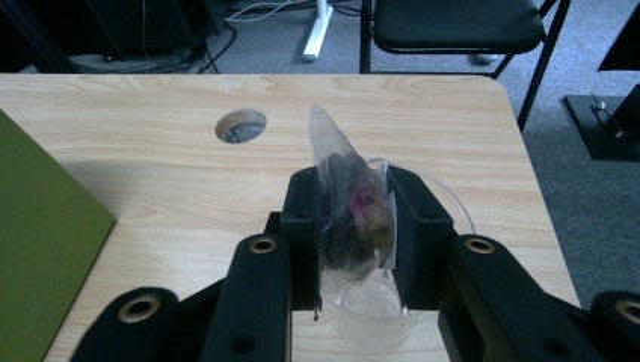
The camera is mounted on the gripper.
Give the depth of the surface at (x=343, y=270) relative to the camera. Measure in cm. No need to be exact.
approx. 9 centimetres
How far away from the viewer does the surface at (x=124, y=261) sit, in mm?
approx. 234 millimetres
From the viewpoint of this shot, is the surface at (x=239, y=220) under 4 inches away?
no
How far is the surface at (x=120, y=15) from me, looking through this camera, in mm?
approx. 1297 millimetres
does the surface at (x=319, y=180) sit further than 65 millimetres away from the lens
yes
